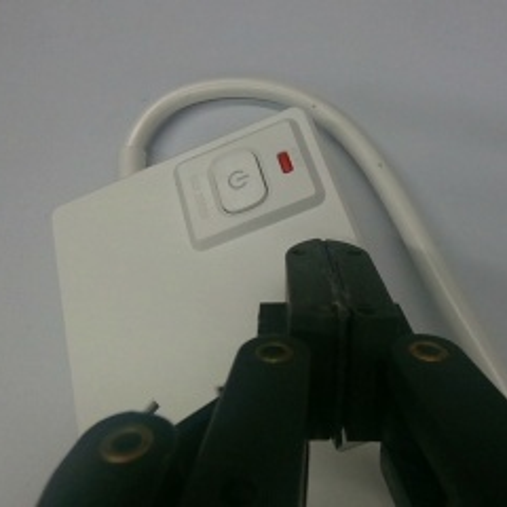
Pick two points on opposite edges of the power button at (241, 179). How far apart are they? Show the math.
Real span ≈ 1.3 cm
Edge pixels: (214, 188), (260, 173)
Span in the image = √((260 − 214)² + (188 − 173)²) = 48 px
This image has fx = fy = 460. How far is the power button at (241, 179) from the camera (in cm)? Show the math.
Distance from the camera = focal length × real span ÷ span in the image = 460 × 1.3 ÷ 48 = 12.5 cm
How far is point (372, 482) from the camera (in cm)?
8.7
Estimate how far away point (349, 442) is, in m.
0.08
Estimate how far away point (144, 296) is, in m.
0.12
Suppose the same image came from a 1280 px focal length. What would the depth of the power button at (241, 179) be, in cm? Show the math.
Distance from the camera = focal length × real span ÷ span in the image = 1280 × 1.3 ÷ 48 = 34.7 cm
